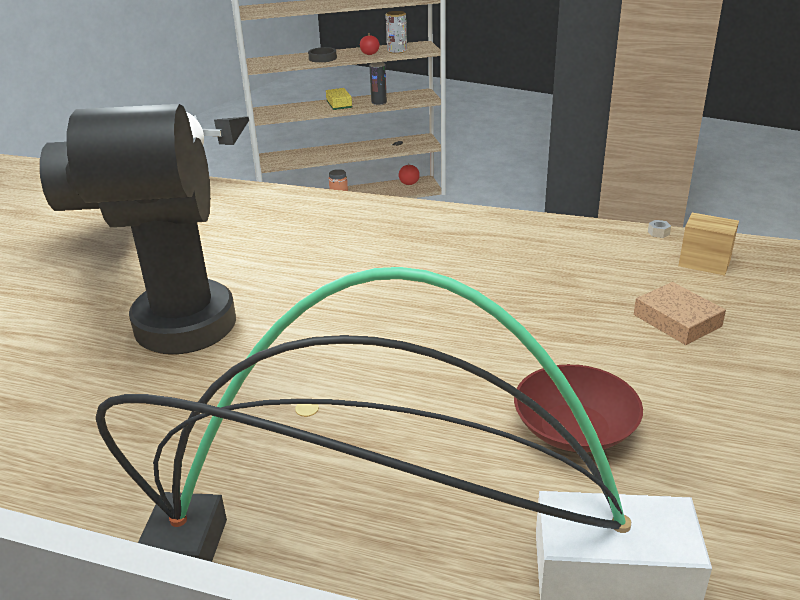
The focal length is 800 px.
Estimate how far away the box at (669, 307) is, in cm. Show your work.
True span ≈ 8.3 cm
Edges: (644, 294), (712, 330)
Span in pixels = √((712 - 644)² + (330 - 294)²) = 77 px
Distance from the camera = focal length · true span / span in pixels = 800 · 8.3 / 77 = 86.2 cm
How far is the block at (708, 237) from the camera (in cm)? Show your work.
True span ≈ 6.9 cm
Edges: (702, 270), (713, 216)
Span in pixels = √((713 - 702)² + (270 - 216)²) = 55 px
Distance from the camera = focal length · true span / span in pixels = 800 · 6.9 / 55 = 100.4 cm
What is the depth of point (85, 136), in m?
0.728
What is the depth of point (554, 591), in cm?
59.6
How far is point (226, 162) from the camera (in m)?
3.197
